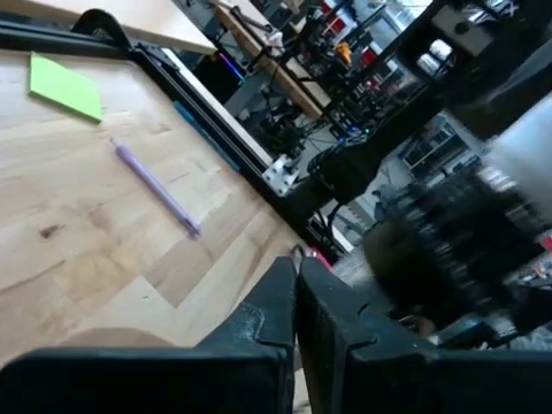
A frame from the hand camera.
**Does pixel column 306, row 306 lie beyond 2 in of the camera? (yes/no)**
Yes.

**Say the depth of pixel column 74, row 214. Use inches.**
12.1

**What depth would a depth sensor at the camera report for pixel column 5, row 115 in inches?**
12.6

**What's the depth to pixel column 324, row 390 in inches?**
2.9

